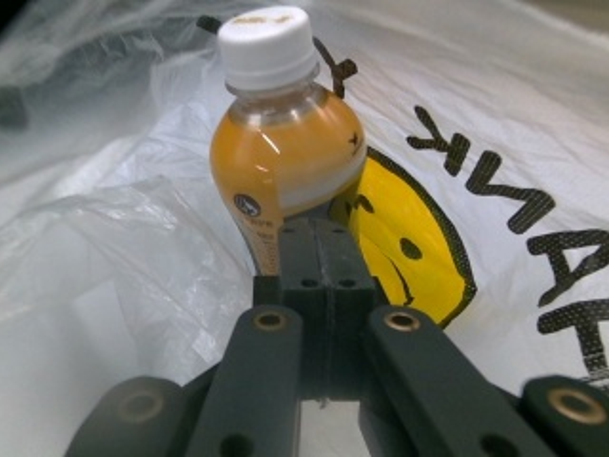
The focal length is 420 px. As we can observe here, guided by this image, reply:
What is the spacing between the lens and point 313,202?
15.2 centimetres

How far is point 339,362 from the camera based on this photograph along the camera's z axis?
80mm

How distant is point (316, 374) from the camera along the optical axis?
0.08 meters

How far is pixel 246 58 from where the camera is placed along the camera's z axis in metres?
0.13

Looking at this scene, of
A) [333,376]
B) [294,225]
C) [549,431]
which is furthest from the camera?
[294,225]

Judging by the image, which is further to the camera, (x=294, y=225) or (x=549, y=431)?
(x=294, y=225)

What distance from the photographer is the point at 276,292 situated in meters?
0.09

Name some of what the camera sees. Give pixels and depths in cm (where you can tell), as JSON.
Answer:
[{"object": "bottle", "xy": [290, 143], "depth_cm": 14.2}, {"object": "bag", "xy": [539, 143]}]

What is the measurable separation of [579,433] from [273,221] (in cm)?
11.6

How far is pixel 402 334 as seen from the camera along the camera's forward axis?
6.8 centimetres

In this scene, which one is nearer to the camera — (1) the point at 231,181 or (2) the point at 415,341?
(2) the point at 415,341

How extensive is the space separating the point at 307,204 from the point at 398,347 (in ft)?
0.30

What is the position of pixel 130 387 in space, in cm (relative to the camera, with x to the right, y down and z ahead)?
(-2.4, 2.2, 5.5)

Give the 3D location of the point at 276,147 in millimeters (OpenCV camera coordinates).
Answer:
(-10, -28, 142)

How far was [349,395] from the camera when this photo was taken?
0.265 ft

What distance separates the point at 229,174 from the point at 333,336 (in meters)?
0.09

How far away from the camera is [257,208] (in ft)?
0.50

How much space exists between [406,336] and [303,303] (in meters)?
0.02
